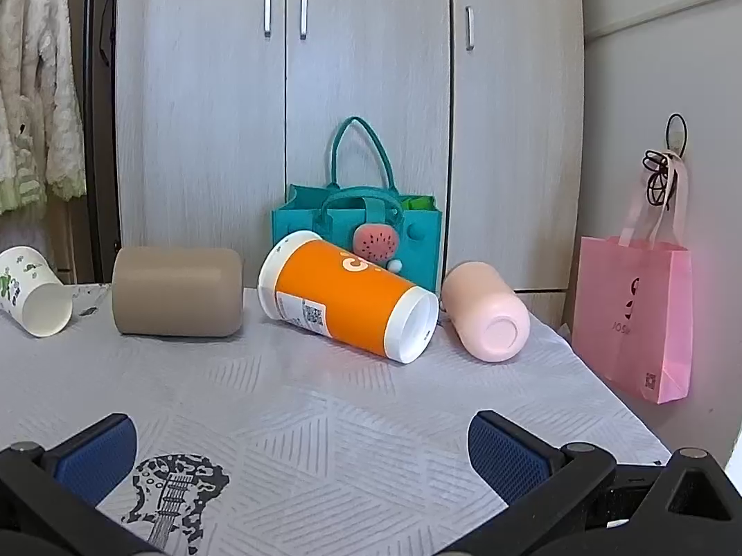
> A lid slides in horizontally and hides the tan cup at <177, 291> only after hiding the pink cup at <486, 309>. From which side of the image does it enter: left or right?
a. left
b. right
b. right
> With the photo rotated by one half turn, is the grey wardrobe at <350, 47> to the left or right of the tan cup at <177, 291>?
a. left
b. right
a. left
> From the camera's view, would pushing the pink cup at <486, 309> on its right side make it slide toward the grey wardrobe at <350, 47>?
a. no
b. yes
b. yes
